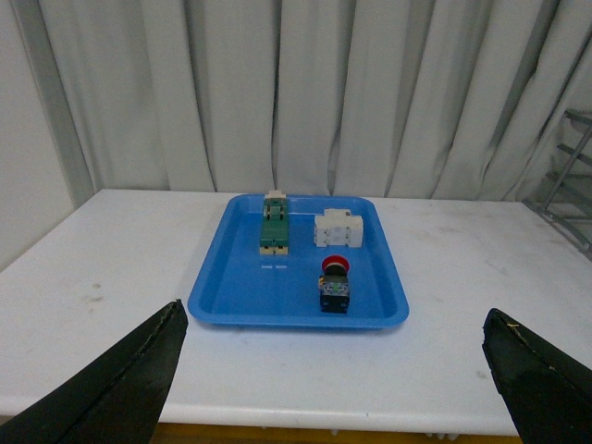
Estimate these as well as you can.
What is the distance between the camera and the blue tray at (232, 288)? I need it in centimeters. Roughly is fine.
51 cm

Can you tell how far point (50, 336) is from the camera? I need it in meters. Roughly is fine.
0.43 m

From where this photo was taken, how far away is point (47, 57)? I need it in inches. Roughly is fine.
24 in

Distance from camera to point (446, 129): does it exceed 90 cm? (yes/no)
no

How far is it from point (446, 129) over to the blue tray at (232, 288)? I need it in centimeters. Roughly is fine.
48 cm

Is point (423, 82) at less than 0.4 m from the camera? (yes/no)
no

